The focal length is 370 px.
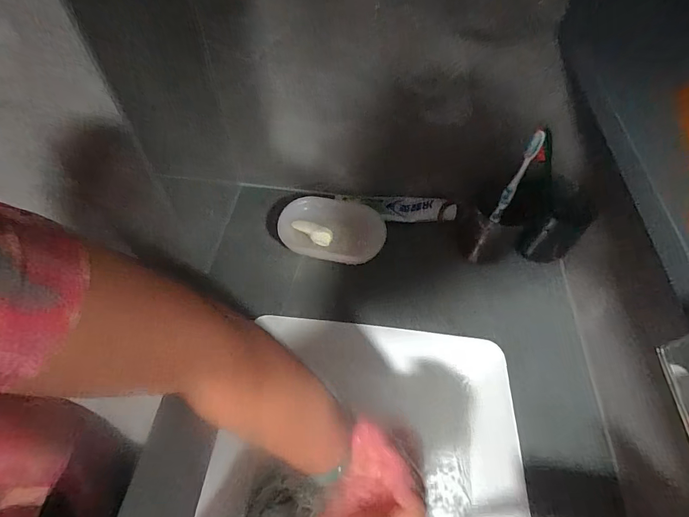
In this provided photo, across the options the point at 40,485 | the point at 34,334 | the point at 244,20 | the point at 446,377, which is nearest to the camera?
the point at 34,334

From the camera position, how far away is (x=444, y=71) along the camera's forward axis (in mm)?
455

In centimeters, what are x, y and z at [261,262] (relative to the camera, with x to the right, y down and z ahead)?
(-12.6, 0.7, 55.9)

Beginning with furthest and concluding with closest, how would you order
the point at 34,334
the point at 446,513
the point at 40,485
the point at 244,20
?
the point at 446,513 → the point at 244,20 → the point at 40,485 → the point at 34,334

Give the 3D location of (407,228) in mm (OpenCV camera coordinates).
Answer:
(102, -48, 593)

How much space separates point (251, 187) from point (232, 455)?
407mm

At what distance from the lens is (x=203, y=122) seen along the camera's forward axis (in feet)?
1.858

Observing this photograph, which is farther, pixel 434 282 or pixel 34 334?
pixel 434 282

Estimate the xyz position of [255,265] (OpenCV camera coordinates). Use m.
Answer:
(-0.134, 0.010, 0.554)

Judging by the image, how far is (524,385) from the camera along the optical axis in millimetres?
459

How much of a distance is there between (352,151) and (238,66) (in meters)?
0.202

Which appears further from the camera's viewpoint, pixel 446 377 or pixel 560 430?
pixel 446 377

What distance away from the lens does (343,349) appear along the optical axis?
50.4 cm

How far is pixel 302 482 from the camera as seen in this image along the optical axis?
44.2 centimetres

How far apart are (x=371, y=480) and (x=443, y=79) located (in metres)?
0.463

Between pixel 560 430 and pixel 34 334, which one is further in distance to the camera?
pixel 560 430

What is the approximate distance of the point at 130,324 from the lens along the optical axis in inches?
9.61

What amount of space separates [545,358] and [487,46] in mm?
380

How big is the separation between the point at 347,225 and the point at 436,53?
0.249m

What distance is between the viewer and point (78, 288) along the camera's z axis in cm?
21.1

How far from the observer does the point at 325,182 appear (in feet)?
2.055

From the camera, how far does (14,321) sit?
0.620 feet

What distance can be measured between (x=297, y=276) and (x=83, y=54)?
0.355 metres
